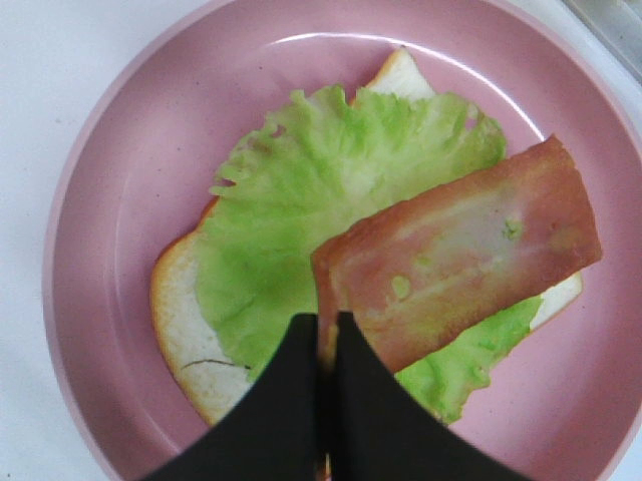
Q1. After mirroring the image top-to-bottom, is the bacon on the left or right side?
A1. right

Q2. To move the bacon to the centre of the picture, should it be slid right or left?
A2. left

